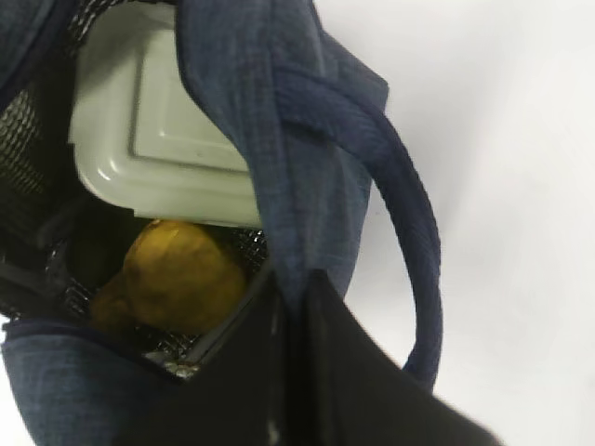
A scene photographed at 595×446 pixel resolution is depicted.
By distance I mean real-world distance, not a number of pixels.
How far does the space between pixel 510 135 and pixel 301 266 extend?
0.838 feet

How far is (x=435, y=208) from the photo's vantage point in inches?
11.96

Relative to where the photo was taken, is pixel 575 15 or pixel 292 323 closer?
pixel 292 323

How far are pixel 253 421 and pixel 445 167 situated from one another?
0.902 feet

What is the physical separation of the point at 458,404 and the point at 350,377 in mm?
246

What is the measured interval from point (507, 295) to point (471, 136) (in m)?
0.107

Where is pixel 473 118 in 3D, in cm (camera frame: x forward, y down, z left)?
(31.3, -6.0, -11.9)

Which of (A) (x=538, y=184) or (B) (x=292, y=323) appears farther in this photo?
(A) (x=538, y=184)

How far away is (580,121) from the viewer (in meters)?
0.305

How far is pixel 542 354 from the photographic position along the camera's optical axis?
0.281m

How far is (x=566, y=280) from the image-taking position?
0.287 metres

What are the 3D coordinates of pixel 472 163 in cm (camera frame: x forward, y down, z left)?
(30.7, -2.9, -11.6)

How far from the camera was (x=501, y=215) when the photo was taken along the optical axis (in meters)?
0.299

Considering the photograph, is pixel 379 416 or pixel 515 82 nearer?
pixel 379 416

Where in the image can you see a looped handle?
(409, 231)

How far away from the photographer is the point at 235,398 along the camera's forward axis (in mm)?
67

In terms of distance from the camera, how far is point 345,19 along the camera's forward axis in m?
0.339

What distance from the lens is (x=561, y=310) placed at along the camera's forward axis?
0.284 meters
